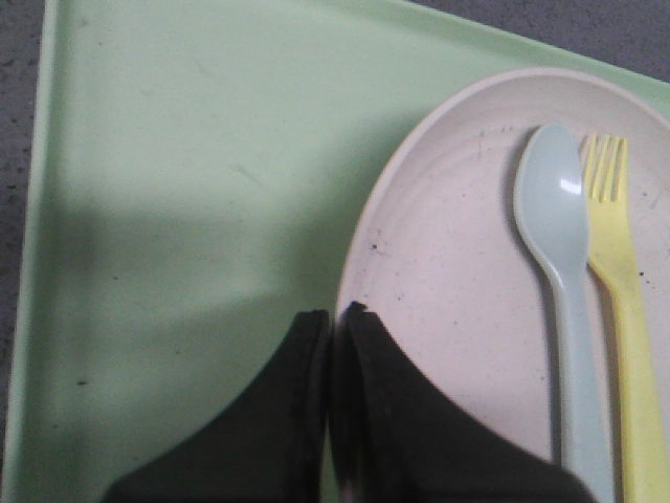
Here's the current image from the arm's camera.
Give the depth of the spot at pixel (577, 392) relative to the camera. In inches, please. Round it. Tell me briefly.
Maybe 7 in.
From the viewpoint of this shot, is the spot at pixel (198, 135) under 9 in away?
yes
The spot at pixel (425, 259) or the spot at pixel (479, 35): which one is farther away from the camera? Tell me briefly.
The spot at pixel (479, 35), by depth.
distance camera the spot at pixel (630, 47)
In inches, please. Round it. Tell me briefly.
13 in.
